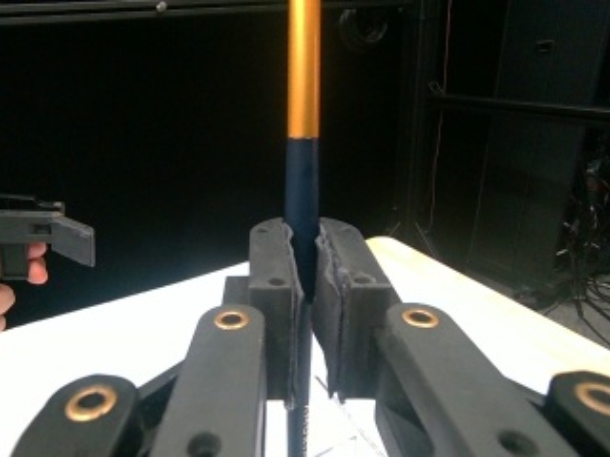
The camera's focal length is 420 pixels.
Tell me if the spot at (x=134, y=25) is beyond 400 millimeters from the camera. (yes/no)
yes
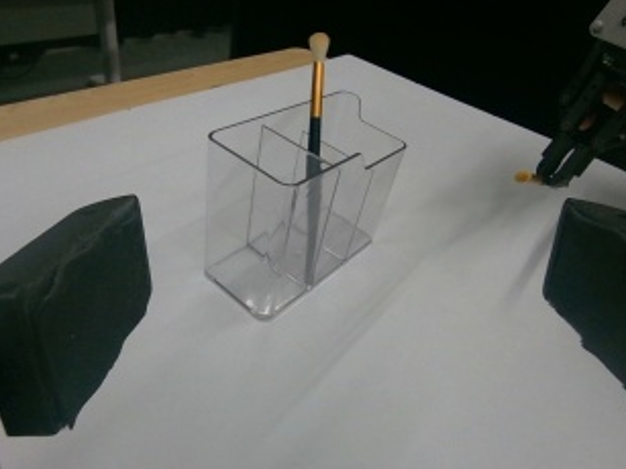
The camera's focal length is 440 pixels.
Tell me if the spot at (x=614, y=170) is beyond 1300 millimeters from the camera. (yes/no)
no
